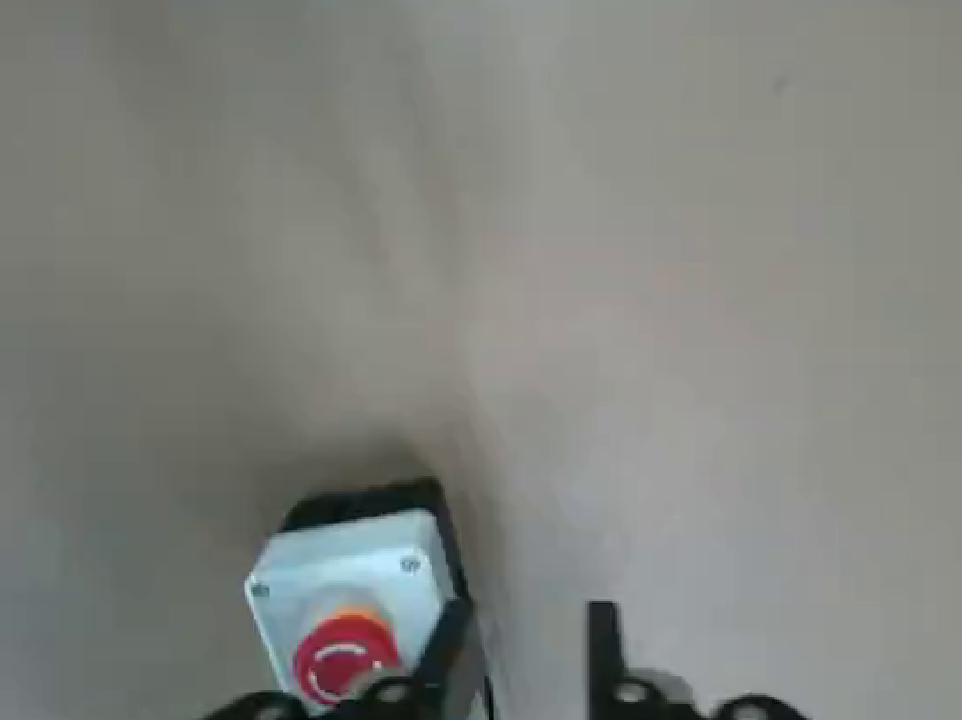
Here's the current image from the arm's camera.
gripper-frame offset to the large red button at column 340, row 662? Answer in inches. left by 3 in; down by 2 in; forward by 3 in
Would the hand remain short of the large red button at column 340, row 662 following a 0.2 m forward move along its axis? no
